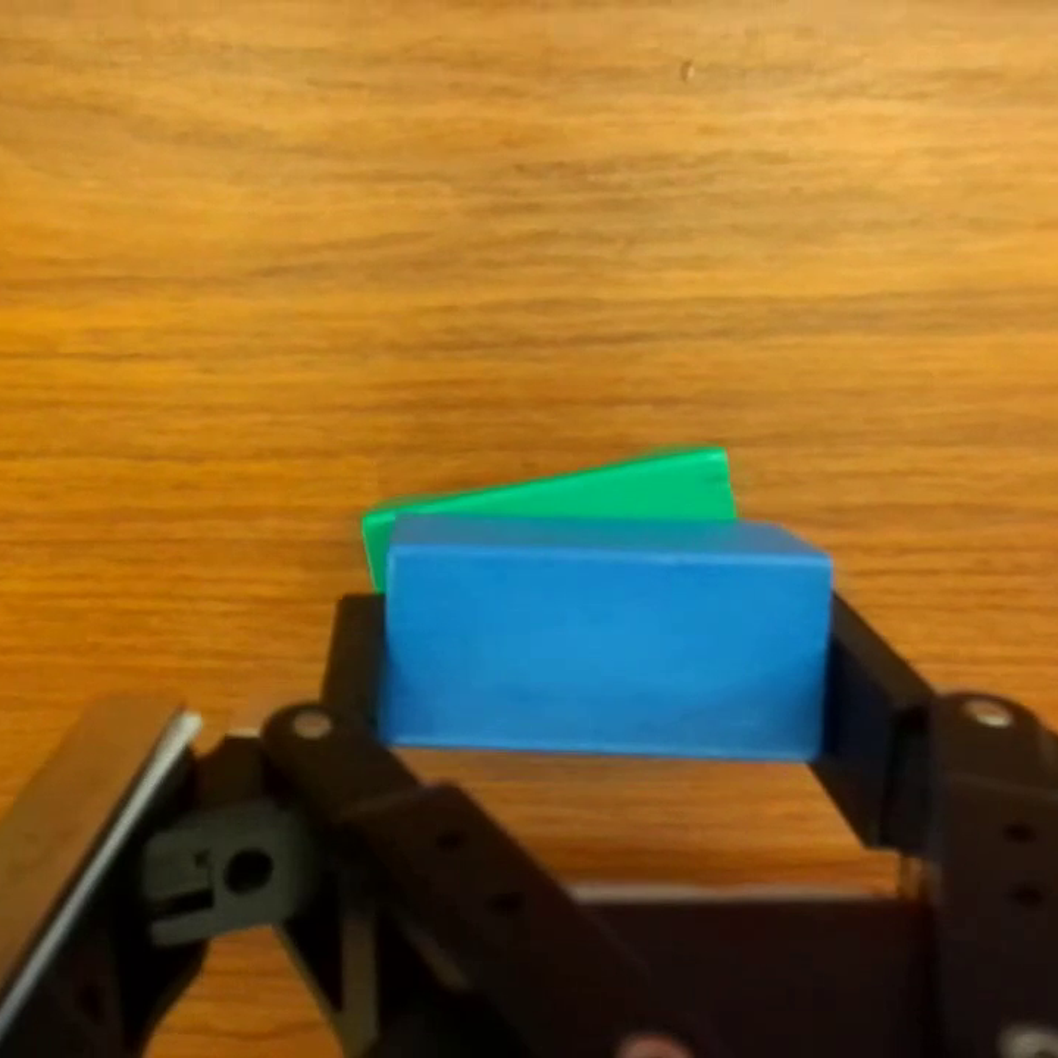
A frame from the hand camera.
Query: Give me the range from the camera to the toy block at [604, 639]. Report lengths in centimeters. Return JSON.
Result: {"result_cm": 15.1}
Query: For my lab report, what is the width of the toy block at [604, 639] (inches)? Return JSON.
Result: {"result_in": 1.4}
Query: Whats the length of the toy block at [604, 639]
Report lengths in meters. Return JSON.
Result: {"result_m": 0.061}
